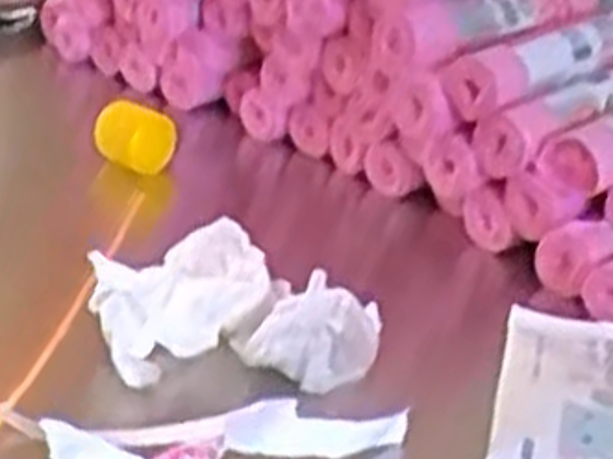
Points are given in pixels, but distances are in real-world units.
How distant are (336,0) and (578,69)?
117mm

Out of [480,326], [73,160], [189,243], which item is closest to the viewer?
[189,243]

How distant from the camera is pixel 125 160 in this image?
712mm

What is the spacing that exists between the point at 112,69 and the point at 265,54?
12.6 centimetres

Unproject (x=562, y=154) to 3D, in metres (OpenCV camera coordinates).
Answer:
(0.108, -0.032, 0.607)

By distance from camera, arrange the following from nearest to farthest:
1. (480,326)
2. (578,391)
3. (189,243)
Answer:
1. (578,391)
2. (189,243)
3. (480,326)

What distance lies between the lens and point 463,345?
659mm

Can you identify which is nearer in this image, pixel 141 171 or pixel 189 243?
pixel 189 243

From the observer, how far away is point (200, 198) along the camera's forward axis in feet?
2.554

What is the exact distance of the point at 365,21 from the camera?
0.662m

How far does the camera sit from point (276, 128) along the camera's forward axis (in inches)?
29.81

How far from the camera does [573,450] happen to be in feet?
1.585

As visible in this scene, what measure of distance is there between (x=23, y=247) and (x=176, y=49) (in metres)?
0.238

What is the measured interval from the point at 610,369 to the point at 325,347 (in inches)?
4.20

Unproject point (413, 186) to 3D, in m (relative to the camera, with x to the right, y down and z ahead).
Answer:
(0.052, -0.021, 0.688)

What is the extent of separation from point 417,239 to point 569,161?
0.114m

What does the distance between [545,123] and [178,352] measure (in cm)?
19.9

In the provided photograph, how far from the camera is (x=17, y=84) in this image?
0.908 m

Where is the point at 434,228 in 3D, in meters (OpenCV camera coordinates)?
(0.063, 0.000, 0.694)

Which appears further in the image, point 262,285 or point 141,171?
point 141,171

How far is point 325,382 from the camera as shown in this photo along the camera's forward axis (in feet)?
1.746

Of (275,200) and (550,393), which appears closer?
(550,393)

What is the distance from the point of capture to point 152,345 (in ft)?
1.730
